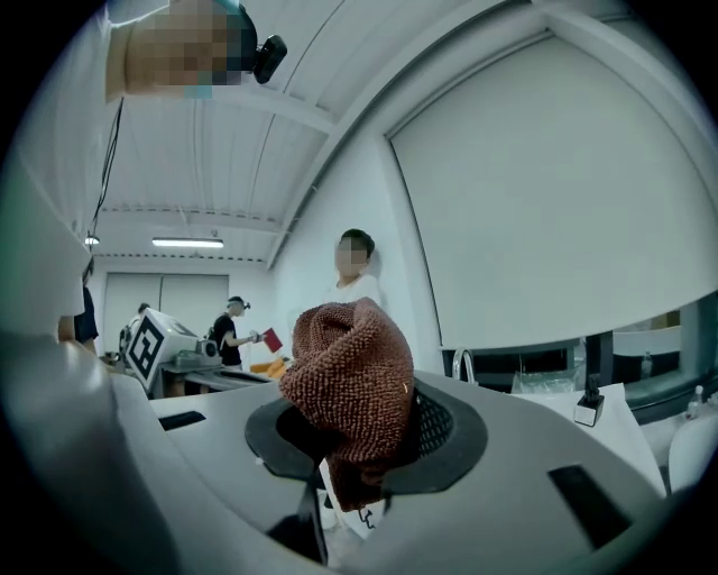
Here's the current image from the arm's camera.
Question: how much deeper in the frame is the spot at (x=305, y=203) than the spot at (x=515, y=300)
Answer: by 62.7 in

Question: How much greater is the camera distance to the spot at (x=227, y=170) than to the spot at (x=496, y=207)?
Answer: 31.6 in more distance.

Question: In this image, is the spot at (x=495, y=208) over 20 in away from the camera? Answer yes or no.
Answer: yes

Question: How far from the camera would you say the spot at (x=466, y=186) is?
Answer: That's 29.0 in.

Question: The spot at (x=515, y=300) from the spot at (x=227, y=170), distance?
Answer: My estimate is 107.4 in.

Question: How far into the scene is the spot at (x=389, y=268), counting from the camera?
Answer: 36.4 in.

Question: Straight-line distance, the spot at (x=466, y=186) to the spot at (x=389, y=268)?
Answer: Looks like 23.8 in.

